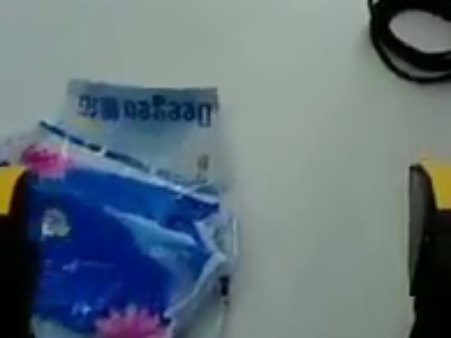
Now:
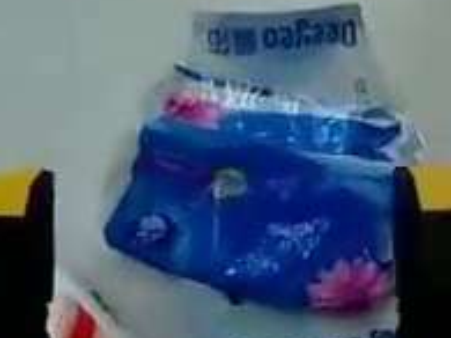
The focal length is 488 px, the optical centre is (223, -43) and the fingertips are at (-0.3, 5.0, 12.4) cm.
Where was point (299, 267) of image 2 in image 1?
[94, 305]
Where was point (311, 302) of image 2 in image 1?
[96, 334]
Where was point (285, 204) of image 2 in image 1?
[98, 252]
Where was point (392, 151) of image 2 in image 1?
[200, 224]
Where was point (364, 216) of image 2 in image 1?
[157, 275]
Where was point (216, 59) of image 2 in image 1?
[82, 120]
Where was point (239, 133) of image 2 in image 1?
[70, 185]
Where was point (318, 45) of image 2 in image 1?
[173, 120]
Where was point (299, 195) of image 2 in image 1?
[110, 247]
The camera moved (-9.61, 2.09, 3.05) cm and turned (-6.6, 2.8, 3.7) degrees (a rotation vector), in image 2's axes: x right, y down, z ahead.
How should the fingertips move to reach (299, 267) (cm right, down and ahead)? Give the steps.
In image 1: (94, 305)
Lens distortion: too large to triangulate
Estimated depth: about 17.7 cm
Right of the camera: about 3.3 cm
Down from the camera: about 13.3 cm
Offset = (right, down, depth) - fingertips = (3.3, 13.3, 17.7) - (-0.3, 5.0, 12.4) = (3.6, 8.3, 5.3) cm
Between the fingers? no
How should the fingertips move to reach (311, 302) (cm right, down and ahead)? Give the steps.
In image 1: (96, 334)
Lens distortion: too large to triangulate
Estimated depth: about 16.7 cm
Right of the camera: about 3.7 cm
Down from the camera: about 14.6 cm
Offset = (right, down, depth) - fingertips = (3.7, 14.6, 16.7) - (-0.3, 5.0, 12.4) = (4.0, 9.6, 4.3) cm
Between the fingers? no
